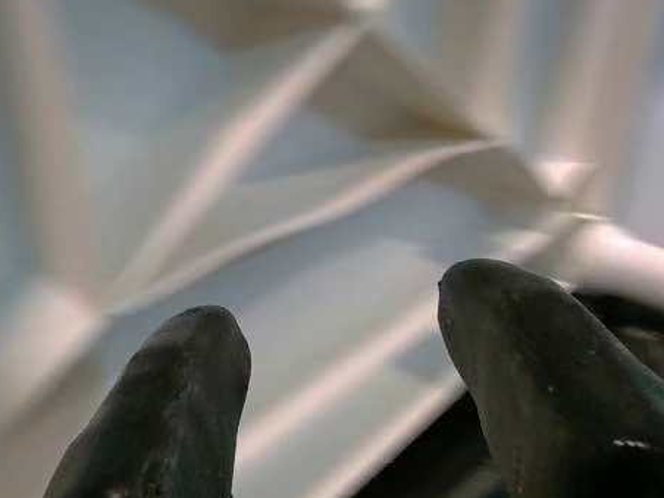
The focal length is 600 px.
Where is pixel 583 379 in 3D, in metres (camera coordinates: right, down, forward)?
(0.026, 0.014, 0.064)

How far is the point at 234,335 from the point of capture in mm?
92

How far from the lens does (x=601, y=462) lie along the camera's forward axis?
5.9cm

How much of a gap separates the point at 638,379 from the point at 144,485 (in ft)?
0.170

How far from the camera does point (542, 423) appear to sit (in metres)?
0.066

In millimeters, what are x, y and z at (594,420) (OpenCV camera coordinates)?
(25, 17, 60)

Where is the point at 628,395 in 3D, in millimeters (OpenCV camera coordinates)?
(29, 15, 62)

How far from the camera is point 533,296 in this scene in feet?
0.255

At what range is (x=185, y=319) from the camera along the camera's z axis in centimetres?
8.6

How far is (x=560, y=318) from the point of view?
73mm

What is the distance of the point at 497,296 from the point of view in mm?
80

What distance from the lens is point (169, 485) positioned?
2.36 inches

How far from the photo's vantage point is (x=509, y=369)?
0.238ft
